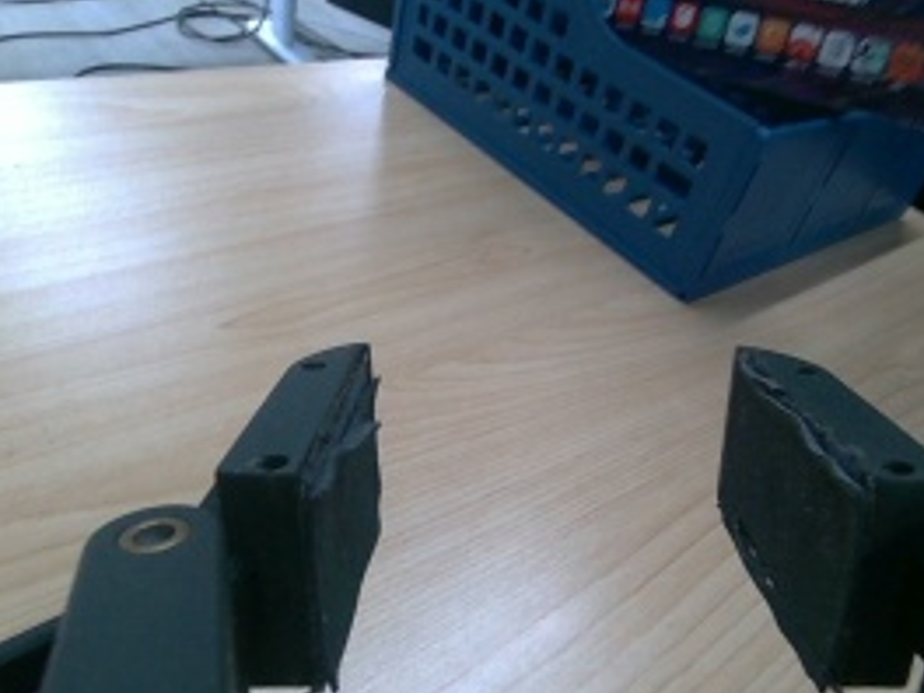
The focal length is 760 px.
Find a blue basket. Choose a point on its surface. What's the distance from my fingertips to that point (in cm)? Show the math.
Where the fingertips would meet: pixel (537, 383), depth ~ 10.8 cm
Blue basket: pixel (719, 194), depth ~ 33.9 cm
Forward = object depth - fingertip depth = 33.9 - 10.8 = 23.1 cm
Right of the fingertips ~ 9.2 cm
Down from the fingertips ~ -9.5 cm
Total distance = sqrt(forward**2 + right**2 + down**2) = sqrt(23.1**2 + 9.2**2 + (-9.5)**2) = 26.6 cm
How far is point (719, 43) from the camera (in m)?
0.354
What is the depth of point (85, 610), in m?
0.065
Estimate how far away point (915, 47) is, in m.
0.327
